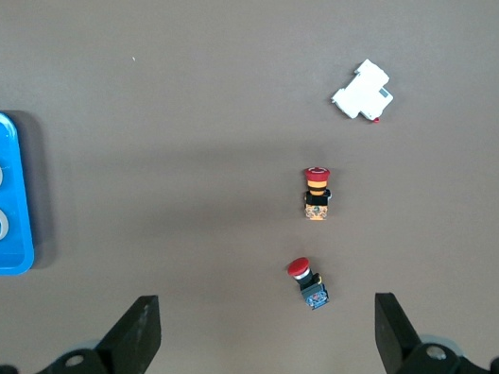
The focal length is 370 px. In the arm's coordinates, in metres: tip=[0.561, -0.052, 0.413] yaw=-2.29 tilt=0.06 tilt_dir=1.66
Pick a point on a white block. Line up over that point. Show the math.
White block: at (362, 92)
Going straight down, the gripper lands at: (293, 162)
Gap right in the image ≈ 0.099 m
Gap up in the image ≈ 0.107 m
Image right, in the arm's axes = (cos(yaw), sin(yaw)) = (cos(-2.29), sin(-2.29)) = (-0.659, -0.752)
Image up, in the arm's axes = (-sin(yaw), cos(yaw)) = (0.752, -0.659)
Move = gap right × image right + gap up × image up = 0.099 × (-0.659, -0.752) + 0.107 × (0.752, -0.659) = (0.015, -0.145) m
Goal = tip + move = (0.561, -0.052) + (0.015, -0.145) = (0.576, -0.197) m
Length of the move = √(0.015² + (-0.145)²) = 0.146 m
Lined up before the move (within 0.02 m)? 0.146 ≥ 0.02, so no
